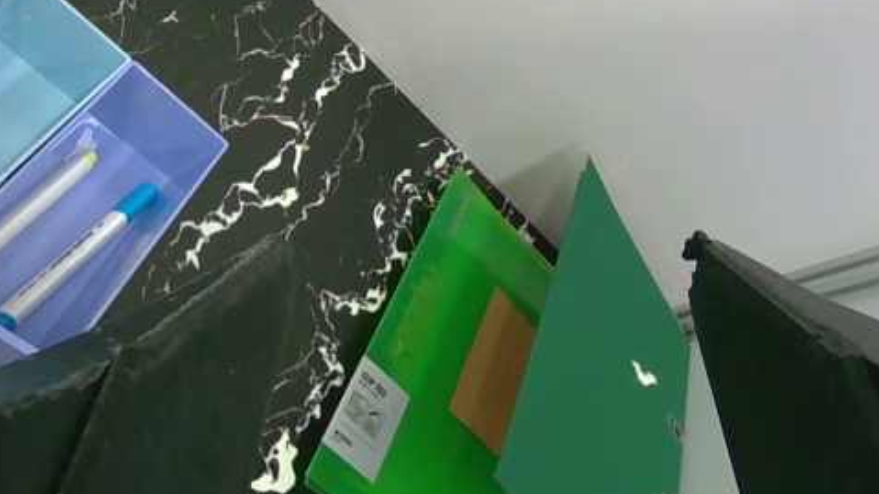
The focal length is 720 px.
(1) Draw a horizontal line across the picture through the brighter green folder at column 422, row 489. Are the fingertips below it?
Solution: No.
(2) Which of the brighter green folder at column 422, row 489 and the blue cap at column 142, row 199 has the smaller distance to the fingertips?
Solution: The blue cap.
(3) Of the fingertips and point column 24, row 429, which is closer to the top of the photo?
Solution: The fingertips.
